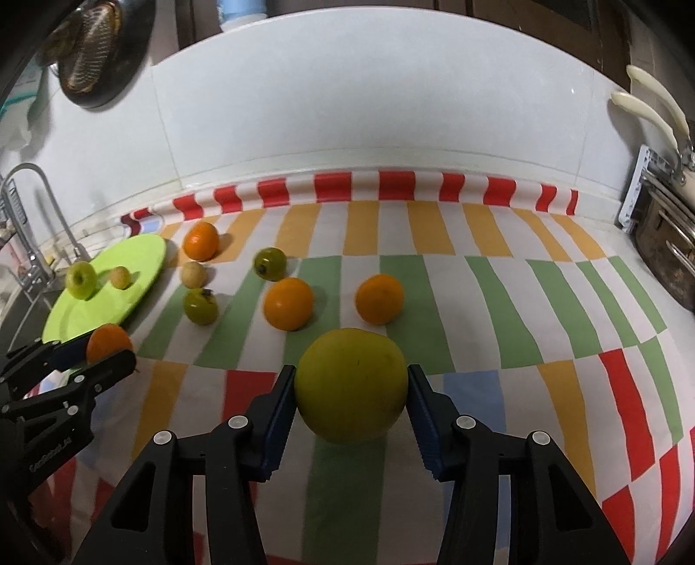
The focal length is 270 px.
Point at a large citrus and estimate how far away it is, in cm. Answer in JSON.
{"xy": [352, 385], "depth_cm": 9.0}
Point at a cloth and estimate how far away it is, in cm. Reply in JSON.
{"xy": [500, 304], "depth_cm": 18.5}
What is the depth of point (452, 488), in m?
0.10
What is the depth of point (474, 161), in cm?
27.7
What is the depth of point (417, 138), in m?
0.27
